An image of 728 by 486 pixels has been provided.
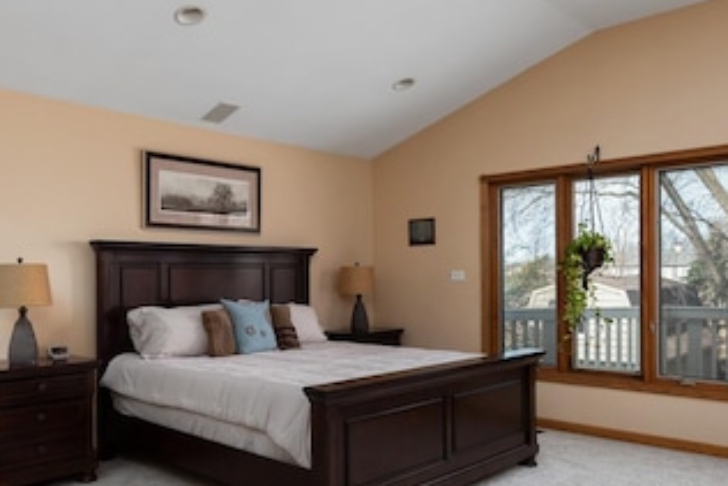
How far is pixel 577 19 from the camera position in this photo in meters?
5.00

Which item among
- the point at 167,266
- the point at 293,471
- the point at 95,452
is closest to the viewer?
the point at 293,471

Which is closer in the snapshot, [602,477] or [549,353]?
[602,477]

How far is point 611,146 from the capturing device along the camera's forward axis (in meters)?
5.13

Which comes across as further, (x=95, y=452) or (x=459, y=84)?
(x=459, y=84)

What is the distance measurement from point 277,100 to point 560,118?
222 centimetres

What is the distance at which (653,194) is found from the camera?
5024mm

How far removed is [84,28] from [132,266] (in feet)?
5.22

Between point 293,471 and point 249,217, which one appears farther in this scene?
point 249,217

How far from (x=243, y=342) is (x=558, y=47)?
3.30 meters

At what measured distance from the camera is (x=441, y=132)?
239 inches

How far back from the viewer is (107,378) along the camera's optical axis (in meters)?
4.20

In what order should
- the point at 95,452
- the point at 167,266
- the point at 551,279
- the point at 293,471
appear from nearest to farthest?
the point at 293,471
the point at 95,452
the point at 167,266
the point at 551,279

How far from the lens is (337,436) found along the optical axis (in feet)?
9.78

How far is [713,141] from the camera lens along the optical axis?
185 inches

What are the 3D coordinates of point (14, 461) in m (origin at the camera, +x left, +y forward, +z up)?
(1.92, 3.44, -1.20)

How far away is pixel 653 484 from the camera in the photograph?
395 centimetres

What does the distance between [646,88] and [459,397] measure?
276 centimetres

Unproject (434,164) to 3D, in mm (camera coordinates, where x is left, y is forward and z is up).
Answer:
(-613, 6127, 698)

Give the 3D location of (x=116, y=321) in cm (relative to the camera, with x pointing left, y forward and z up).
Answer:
(169, 436, -54)

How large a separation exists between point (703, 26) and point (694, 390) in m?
2.48

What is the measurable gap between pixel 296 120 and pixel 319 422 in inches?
120

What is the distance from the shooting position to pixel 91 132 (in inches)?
173
